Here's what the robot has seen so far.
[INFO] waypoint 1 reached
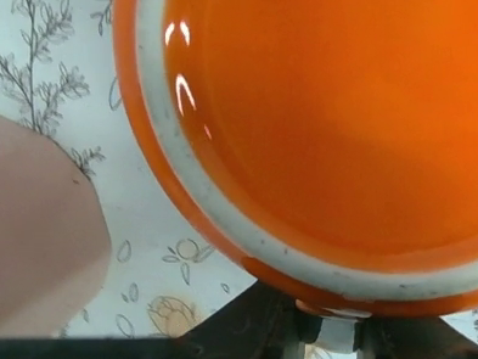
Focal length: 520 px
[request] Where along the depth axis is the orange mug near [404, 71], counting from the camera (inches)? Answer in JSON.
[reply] {"result_in": 3.4}
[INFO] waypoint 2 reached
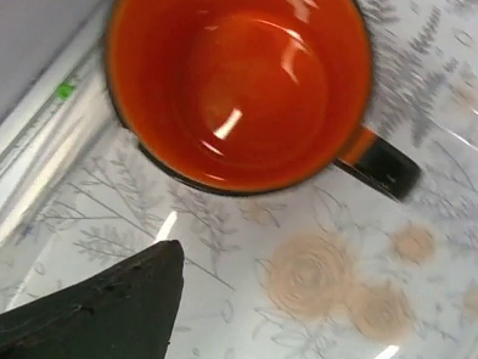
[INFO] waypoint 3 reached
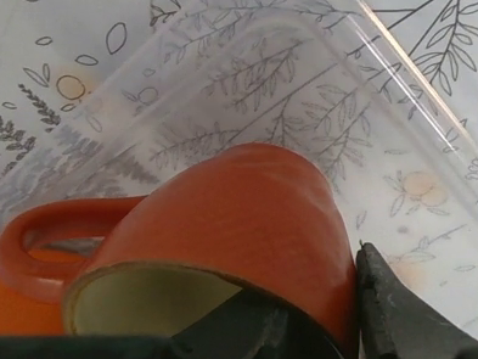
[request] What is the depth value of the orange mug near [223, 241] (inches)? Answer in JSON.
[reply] {"result_in": 4.0}
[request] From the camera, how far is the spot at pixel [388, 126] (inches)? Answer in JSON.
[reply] {"result_in": 5.9}
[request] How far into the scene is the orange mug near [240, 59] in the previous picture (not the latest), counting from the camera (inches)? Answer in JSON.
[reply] {"result_in": 10.1}
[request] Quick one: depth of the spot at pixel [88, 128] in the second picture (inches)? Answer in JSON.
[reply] {"result_in": 10.5}
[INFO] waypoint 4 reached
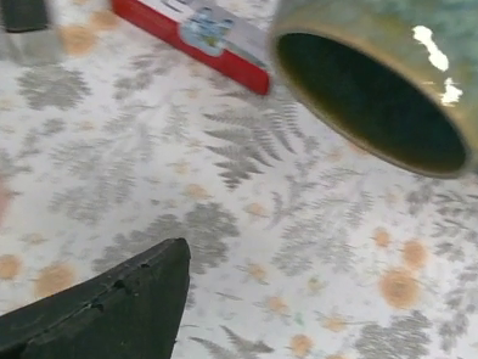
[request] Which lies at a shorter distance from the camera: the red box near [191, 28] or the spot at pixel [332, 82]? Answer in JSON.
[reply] {"result": "spot at pixel [332, 82]"}
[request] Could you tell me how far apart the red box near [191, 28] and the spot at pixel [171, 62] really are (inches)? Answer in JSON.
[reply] {"result_in": 1.8}
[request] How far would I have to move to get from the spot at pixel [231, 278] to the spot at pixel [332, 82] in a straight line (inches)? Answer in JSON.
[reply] {"result_in": 11.7}
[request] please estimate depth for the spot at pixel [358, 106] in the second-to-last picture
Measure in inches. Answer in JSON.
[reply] {"result_in": 5.8}
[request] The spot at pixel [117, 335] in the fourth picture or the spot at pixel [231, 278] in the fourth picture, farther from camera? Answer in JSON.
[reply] {"result": "spot at pixel [231, 278] in the fourth picture"}
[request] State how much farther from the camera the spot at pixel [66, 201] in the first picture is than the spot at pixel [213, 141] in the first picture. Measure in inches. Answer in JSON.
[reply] {"result_in": 3.1}
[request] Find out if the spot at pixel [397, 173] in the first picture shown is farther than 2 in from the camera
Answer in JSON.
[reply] {"result": true}
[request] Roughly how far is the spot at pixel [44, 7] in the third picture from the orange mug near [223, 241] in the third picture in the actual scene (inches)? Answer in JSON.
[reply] {"result_in": 3.6}
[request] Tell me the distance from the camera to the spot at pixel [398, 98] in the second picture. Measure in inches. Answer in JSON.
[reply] {"result_in": 10.1}
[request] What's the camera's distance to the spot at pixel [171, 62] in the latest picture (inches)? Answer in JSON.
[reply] {"result_in": 22.7}
